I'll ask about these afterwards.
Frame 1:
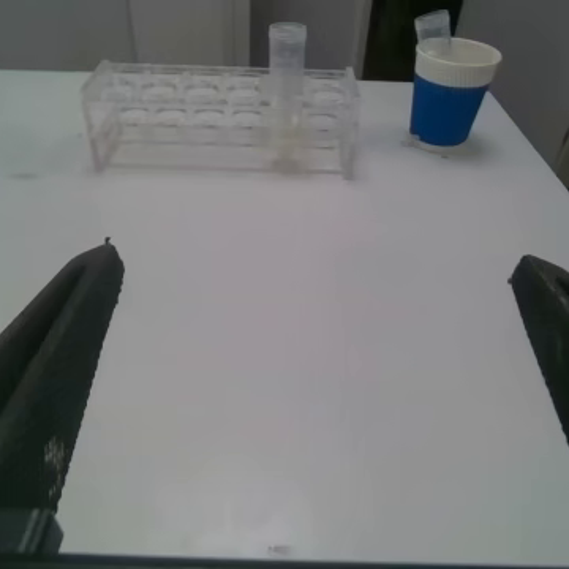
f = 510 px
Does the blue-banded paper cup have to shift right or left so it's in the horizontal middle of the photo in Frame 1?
left
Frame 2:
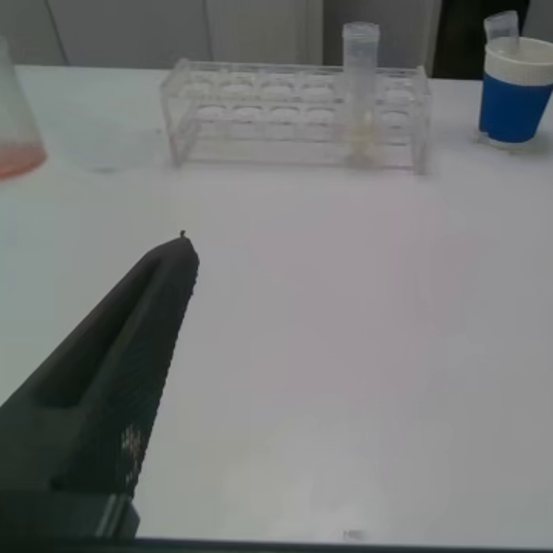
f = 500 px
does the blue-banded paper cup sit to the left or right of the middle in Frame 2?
right
